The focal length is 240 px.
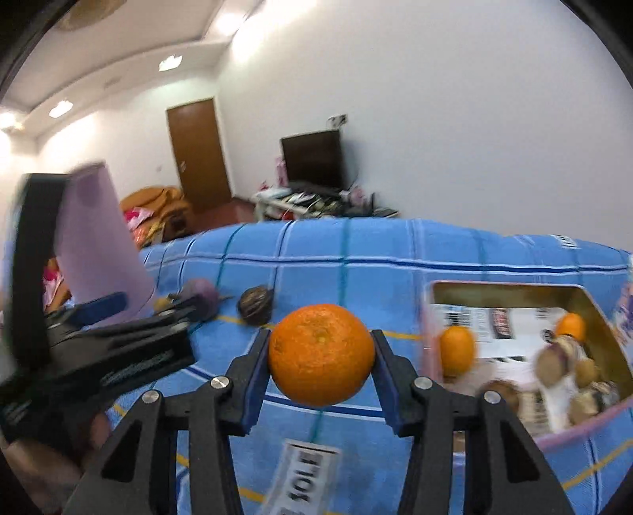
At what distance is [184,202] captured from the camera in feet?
9.759

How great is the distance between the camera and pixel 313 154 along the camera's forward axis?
1720mm

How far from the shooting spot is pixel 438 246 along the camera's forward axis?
0.794ft

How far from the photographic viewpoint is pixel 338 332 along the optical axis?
0.310 feet

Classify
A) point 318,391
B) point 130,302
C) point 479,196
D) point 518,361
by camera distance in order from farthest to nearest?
1. point 479,196
2. point 130,302
3. point 518,361
4. point 318,391

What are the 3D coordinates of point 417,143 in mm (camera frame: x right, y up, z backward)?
(565, 734, -1156)

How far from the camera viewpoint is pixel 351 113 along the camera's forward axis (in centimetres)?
142.4

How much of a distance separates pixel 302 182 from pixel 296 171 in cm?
11.3

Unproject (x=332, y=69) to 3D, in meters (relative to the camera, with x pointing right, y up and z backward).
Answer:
(0.104, 1.495, -1.325)

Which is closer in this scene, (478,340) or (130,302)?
(478,340)

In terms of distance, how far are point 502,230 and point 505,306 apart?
1088 mm

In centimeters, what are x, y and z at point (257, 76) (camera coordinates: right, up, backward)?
(-71.5, 230.2, -208.7)

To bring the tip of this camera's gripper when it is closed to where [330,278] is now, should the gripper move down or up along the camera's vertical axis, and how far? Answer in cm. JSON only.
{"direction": "up", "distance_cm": 3.1}

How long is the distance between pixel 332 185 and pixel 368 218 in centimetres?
155.4

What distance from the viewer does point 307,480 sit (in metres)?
0.110

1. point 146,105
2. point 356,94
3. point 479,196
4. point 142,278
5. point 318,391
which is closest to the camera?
point 318,391

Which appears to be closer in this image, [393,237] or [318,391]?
[318,391]

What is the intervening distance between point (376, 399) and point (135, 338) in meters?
0.161

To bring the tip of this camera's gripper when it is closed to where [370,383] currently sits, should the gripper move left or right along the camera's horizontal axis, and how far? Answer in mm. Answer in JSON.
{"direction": "right", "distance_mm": 40}

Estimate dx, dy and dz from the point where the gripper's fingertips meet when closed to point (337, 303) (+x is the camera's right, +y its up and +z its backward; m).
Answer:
(0.019, 0.006, -0.120)

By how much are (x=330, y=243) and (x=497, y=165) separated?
3.672ft

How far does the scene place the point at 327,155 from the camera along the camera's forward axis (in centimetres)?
160.7

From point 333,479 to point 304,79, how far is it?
2317 millimetres

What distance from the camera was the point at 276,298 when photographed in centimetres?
26.8

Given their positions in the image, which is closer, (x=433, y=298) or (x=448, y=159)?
(x=433, y=298)

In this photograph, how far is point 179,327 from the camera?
10.4 cm

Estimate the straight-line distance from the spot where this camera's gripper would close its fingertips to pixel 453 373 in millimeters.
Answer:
111
